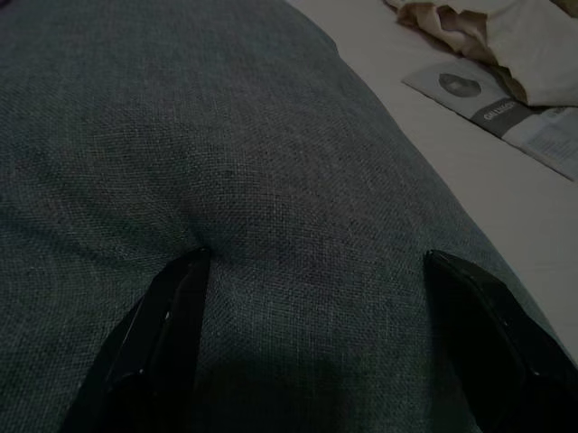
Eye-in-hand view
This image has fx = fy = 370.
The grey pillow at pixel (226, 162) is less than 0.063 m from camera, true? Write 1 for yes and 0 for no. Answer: 0
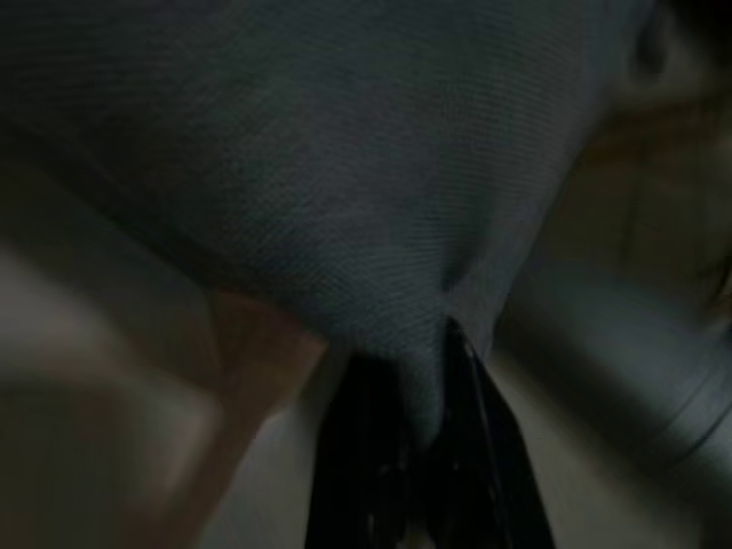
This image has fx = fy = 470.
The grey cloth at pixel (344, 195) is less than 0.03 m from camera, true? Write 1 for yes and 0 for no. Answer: 0
